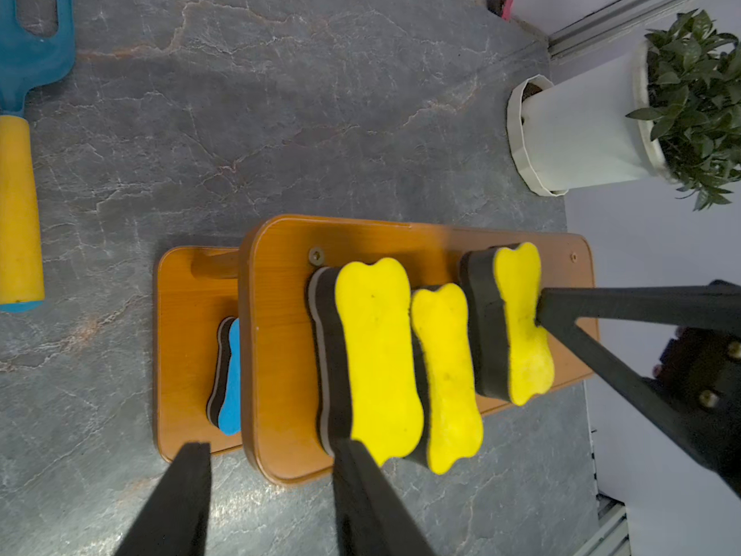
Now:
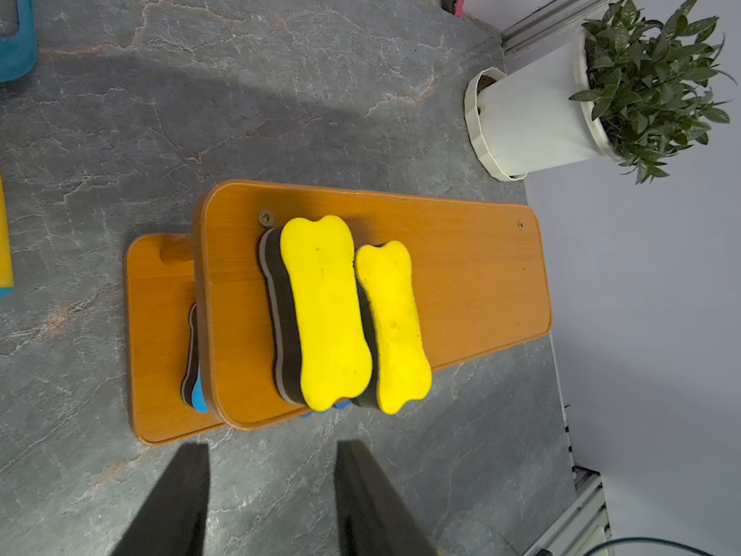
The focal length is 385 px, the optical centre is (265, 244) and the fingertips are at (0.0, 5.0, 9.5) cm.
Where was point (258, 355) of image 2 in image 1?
[302, 406]
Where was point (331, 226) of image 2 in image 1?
[388, 270]
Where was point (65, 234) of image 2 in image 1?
[96, 244]
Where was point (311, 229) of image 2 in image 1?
[367, 274]
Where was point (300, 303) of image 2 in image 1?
[353, 355]
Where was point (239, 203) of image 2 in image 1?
[289, 239]
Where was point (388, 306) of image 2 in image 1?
[442, 356]
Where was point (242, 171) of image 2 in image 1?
[276, 181]
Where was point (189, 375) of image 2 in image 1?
[215, 394]
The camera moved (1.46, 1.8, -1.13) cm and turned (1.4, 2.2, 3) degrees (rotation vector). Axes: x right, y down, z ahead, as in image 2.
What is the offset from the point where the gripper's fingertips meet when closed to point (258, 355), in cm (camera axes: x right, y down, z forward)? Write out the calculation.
In image 1: (302, 406)
Lens distortion: small
With the camera's turn undone = (302, 406) rotated by (-1.4, -2.2, -3) degrees = (296, 415)
Shift in y = 415 - 355 = 60 px
Pixels from centre = 415 - 244 = 171 px
Depth = (focal length × move down - pixels from centre × move ahead) / shift = (385 × 1.8 - 171 × (-1.13)) / 60 = (693 - (-193.23)) / 60 = 886.23 / 60 = 14.8 cm
Right of the camera ≈ -0.3 cm
Down from the camera ≈ 4.0 cm
Offset = (right, down, depth) - fingertips = (-0.3, 4.0, 14.8) - (0.0, 5.0, 9.5) = (-0.3, -1.0, 5.3) cm
Between the fingers? no
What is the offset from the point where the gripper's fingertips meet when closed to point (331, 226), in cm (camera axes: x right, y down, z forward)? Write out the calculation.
In image 1: (388, 270)
Lens distortion: small
With the camera's turn undone = (388, 270) rotated by (-1.4, -2.2, -3) degrees = (374, 273)
Shift in y = 273 - 226 = 47 px
Pixels from centre = 273 - 244 = 29 px
Depth = (focal length × move down - pixels from centre × move ahead) / shift = (385 × 1.8 - 29 × (-1.13)) / 47 = (693 - (-32.77)) / 47 = 725.77 / 47 = 15.4 cm
Right of the camera = (x - centre x) × depth / focal length = (331 - 265) × 15.4 / 385 = 2.6 cm
Down from the camera = (y - centre y) × depth / focal length = (226 - 244) × 15.4 / 385 = -0.7 cm
Offset = (right, down, depth) - fingertips = (2.6, -0.7, 15.4) - (0.0, 5.0, 9.5) = (2.6, -5.7, 5.9) cm
Between the fingers? no
